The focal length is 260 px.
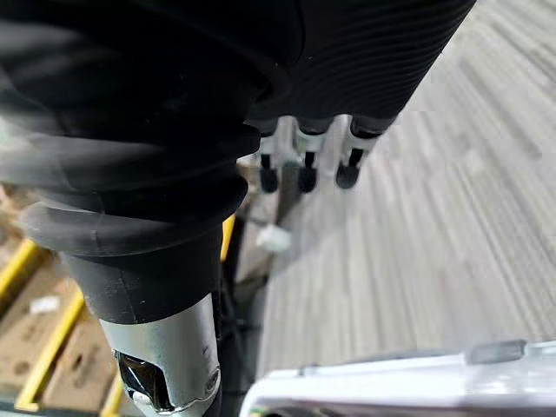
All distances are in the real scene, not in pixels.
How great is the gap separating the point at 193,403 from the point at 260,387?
9.77 inches

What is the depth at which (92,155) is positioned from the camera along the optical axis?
0.047m

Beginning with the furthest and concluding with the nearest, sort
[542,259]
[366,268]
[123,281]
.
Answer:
[366,268], [542,259], [123,281]

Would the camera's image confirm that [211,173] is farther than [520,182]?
No

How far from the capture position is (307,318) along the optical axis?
1.140 metres

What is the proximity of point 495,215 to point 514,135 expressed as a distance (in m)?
0.207

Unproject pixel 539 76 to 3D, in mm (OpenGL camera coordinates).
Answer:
(661, 353, -624)

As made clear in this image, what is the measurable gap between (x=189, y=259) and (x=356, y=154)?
112mm

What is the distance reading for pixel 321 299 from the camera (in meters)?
1.088

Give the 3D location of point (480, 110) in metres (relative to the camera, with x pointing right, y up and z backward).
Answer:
(0.596, 0.309, -0.737)

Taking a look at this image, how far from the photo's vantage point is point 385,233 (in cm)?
90.2

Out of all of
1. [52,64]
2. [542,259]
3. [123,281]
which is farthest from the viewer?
[542,259]

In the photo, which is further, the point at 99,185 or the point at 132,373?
the point at 132,373

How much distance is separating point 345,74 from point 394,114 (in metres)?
0.031

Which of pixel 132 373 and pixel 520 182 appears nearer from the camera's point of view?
pixel 132 373

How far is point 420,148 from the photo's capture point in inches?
34.99

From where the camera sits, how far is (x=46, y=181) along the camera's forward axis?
0.048 m

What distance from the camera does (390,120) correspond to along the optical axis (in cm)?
10.4

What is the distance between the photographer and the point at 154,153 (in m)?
0.052

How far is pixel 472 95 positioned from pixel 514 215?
0.419 m

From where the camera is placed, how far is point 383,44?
64mm

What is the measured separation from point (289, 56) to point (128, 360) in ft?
0.297

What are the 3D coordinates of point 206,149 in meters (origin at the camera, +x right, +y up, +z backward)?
(-0.014, 0.015, -0.058)
